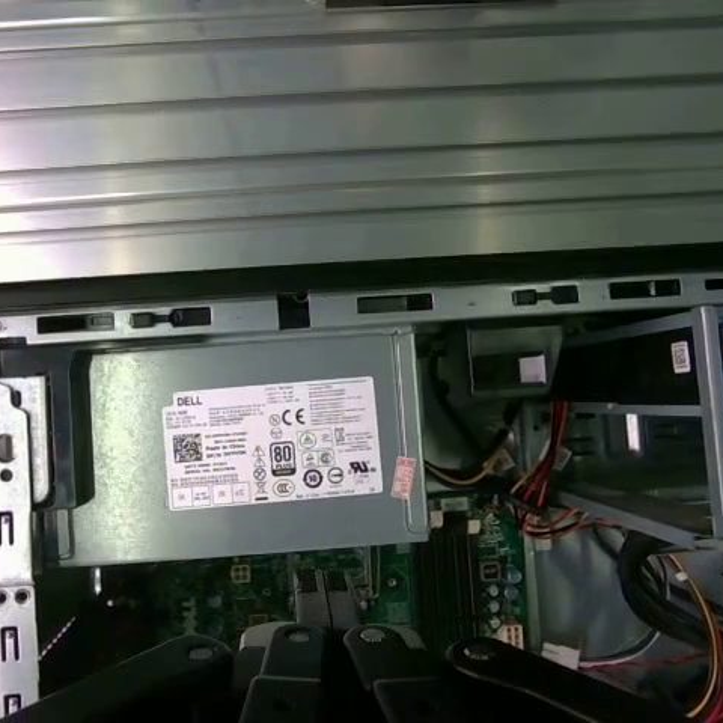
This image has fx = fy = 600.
Could you tell me the width of the white rectangular label near (276, 443)? A rough figure will do. Tell me briefly.
Answer:
My estimate is 42 millimeters.
camera to the white rectangular label near (276, 443) distance pls
A rough figure will do. Tell me briefly.
Answer:
216 millimeters, roughly.
Length of the white rectangular label near (276, 443)? A rough figure will do. Tell me briefly.
Answer:
Best guess, 76 millimeters.
